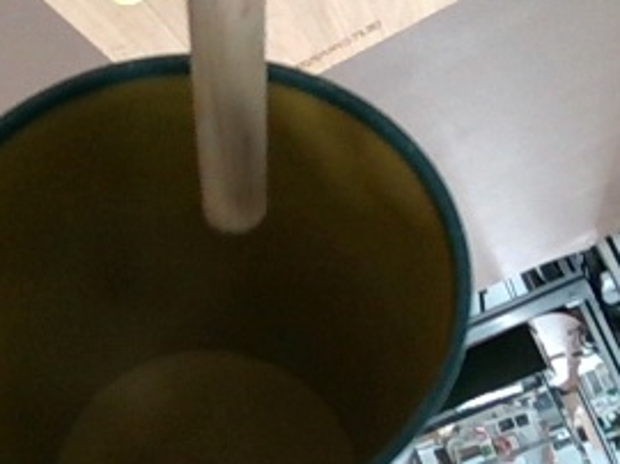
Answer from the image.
Say whether the cup at 184,345 is located less than 16 cm from the camera that shot this. Yes or no? -> No.
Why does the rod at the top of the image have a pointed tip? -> It does not; its tip is blunt and rounded.
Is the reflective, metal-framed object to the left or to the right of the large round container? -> To the right.
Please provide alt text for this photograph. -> A close view down into a round, dark-rimmed container, with a rod extending over its opening.
